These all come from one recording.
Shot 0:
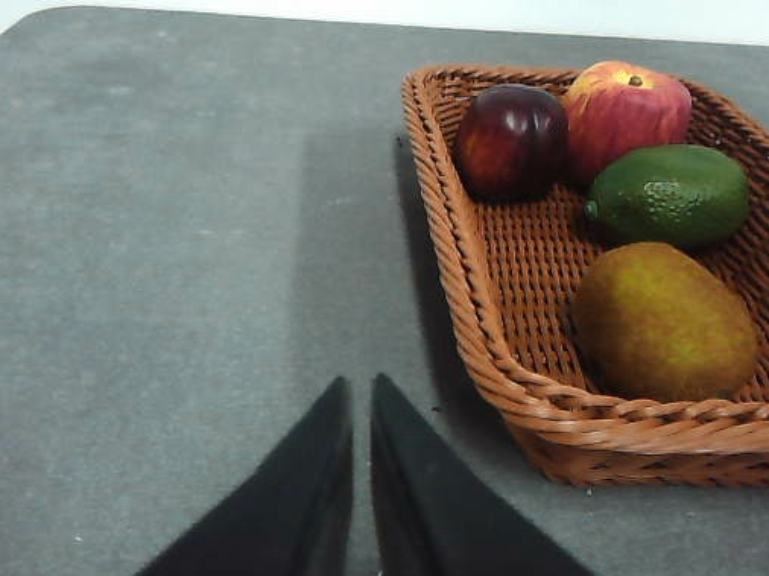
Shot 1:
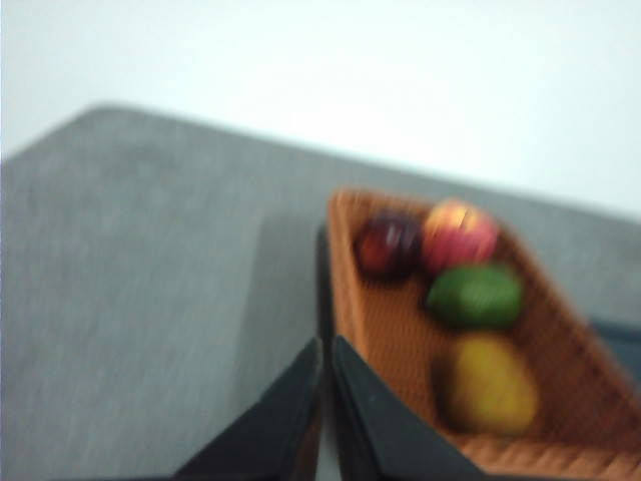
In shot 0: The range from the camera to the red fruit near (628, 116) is 36.7cm.
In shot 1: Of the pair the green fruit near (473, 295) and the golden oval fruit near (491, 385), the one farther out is the green fruit.
